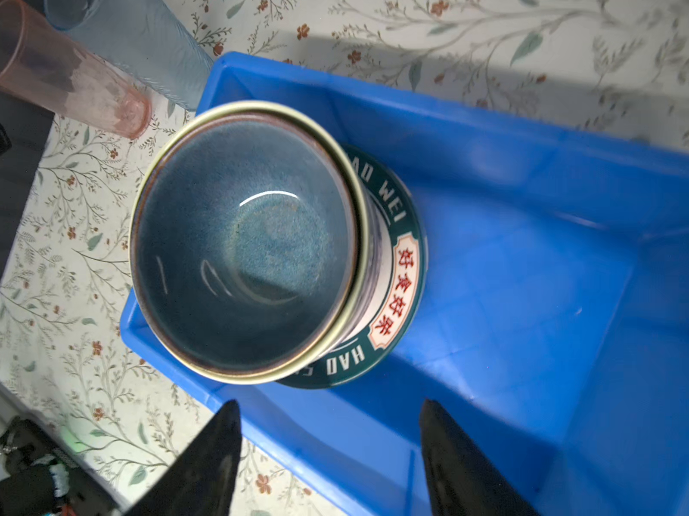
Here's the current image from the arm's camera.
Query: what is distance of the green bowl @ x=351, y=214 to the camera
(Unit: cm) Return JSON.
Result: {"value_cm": 15.0}
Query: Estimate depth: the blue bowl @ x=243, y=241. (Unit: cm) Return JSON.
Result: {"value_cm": 22.2}
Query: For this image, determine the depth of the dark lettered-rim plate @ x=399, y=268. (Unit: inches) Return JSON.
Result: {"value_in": 9.2}
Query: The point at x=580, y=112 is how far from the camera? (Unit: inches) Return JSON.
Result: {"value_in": 9.7}
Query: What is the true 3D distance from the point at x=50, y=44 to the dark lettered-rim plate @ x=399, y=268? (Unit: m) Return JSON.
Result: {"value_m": 0.384}
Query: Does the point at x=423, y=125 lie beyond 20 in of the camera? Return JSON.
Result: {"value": false}
